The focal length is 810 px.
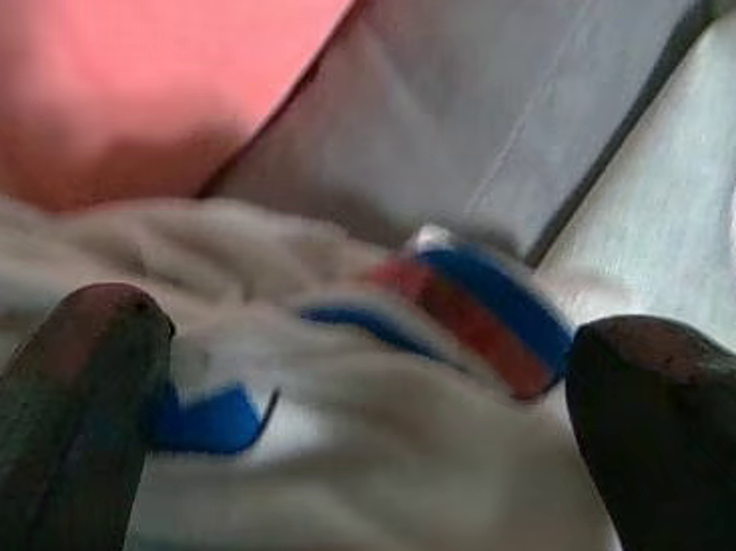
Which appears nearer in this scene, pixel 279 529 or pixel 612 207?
pixel 279 529

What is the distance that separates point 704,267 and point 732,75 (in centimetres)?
4.3

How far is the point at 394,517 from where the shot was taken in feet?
0.32

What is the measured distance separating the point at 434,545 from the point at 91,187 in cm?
12.9

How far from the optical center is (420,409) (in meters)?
0.10

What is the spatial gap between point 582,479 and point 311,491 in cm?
3.3

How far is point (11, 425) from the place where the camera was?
0.221 feet

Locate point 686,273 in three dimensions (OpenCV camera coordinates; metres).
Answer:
(0.066, -0.001, 0.174)

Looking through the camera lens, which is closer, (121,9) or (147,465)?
(147,465)

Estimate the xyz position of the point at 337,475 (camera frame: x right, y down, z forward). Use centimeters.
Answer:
(-0.4, 2.5, 10.0)

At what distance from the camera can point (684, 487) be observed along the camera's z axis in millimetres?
79

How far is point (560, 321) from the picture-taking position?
0.12 meters

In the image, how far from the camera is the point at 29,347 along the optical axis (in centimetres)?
8.1

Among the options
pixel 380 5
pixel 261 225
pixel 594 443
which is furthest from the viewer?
pixel 380 5

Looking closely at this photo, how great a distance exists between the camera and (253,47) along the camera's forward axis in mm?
205

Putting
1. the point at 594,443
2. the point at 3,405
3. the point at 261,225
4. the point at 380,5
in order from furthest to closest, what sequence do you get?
1. the point at 380,5
2. the point at 261,225
3. the point at 594,443
4. the point at 3,405

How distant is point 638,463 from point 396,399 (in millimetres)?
29

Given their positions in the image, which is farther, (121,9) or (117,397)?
(121,9)

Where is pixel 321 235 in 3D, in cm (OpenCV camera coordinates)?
(-0.9, -0.8, 15.6)

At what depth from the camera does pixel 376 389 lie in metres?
0.10

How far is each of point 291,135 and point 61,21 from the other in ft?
0.19

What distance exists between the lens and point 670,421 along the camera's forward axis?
0.264ft
